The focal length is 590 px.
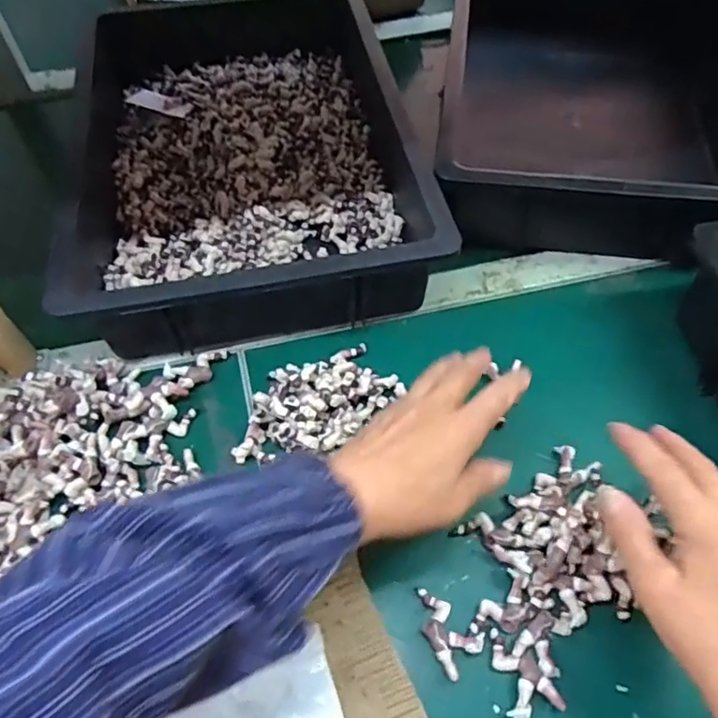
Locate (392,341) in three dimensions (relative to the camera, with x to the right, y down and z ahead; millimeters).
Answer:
(28, -15, 507)

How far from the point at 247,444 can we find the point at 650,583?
284mm

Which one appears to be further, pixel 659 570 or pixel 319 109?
pixel 319 109

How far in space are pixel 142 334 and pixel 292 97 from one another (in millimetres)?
320

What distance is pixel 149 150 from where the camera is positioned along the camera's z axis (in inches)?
23.80

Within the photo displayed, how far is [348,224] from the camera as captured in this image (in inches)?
22.61

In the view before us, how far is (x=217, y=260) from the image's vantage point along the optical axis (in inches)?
20.22

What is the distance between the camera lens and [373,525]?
12.29 inches

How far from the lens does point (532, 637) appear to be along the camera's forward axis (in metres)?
0.374

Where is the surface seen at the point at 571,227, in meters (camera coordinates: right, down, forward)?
(0.195, -0.121, 0.548)

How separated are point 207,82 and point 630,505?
60.1 centimetres

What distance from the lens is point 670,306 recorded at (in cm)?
51.9

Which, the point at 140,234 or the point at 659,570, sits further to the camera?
the point at 140,234

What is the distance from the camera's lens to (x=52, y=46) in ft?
2.631

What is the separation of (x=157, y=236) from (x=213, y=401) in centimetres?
19.0

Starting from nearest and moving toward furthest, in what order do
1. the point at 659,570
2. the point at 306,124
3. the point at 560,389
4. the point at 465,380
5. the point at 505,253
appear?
the point at 659,570 → the point at 465,380 → the point at 560,389 → the point at 505,253 → the point at 306,124

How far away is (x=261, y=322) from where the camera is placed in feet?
1.827

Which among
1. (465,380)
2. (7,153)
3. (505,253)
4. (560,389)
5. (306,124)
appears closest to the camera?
(465,380)

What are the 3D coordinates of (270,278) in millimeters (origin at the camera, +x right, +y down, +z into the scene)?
(-66, -60, 439)

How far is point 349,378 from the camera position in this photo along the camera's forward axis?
47.6 cm

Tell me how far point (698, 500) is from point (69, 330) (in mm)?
492

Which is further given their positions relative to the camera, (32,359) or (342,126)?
(342,126)

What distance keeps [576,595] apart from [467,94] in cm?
56.0
